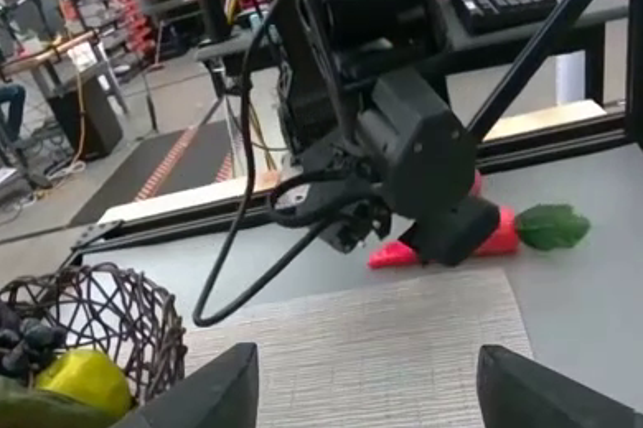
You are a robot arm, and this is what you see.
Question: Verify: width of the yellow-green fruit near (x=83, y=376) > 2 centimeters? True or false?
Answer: True

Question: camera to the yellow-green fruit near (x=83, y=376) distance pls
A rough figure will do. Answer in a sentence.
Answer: From where the picture was taken, the yellow-green fruit near (x=83, y=376) is about 40 centimeters away.

